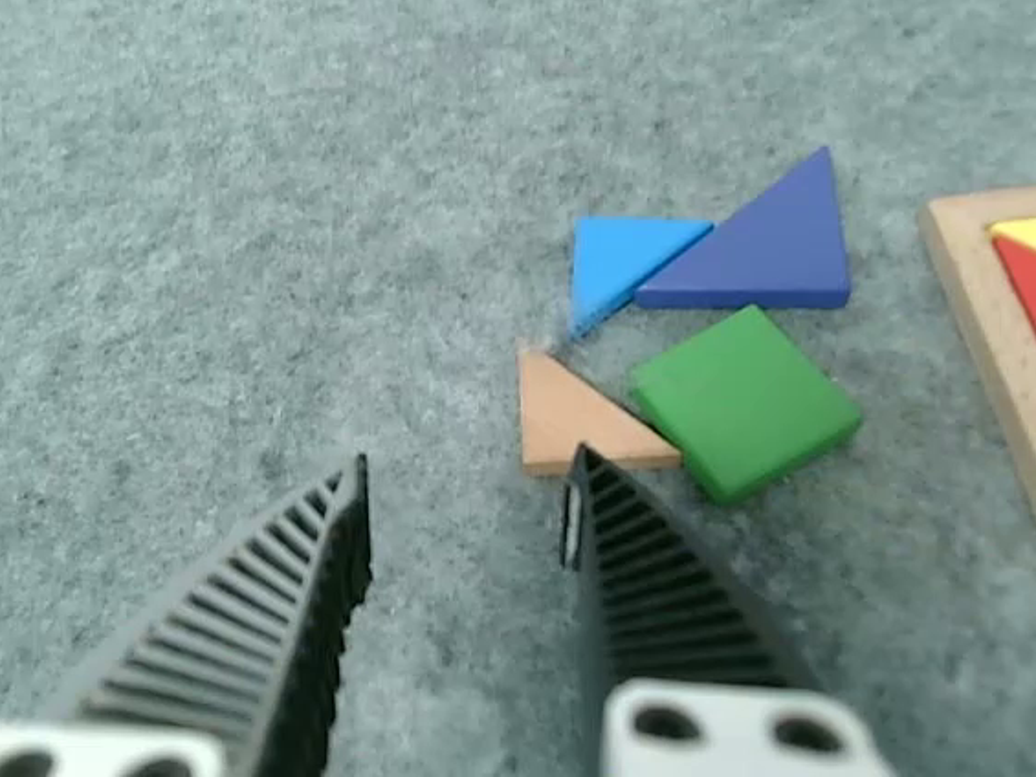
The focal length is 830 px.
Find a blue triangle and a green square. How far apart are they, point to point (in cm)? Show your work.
Blue triangle: pixel (776, 255), depth ≈ 19.4 cm
Green square: pixel (736, 393), depth ≈ 17.1 cm
Offset across the image ≈ 3.5 cm
Depth offset = 19.4 − 17.1 = 2.3 cm
Total distance = √(offset across the image² + depth offset²) = √(3.5² + 2.3²) = 4.2 cm
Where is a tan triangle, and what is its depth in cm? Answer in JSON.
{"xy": [563, 411], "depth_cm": 17.9}
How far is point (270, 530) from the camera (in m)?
0.107
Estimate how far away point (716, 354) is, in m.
0.176
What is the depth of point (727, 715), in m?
0.077
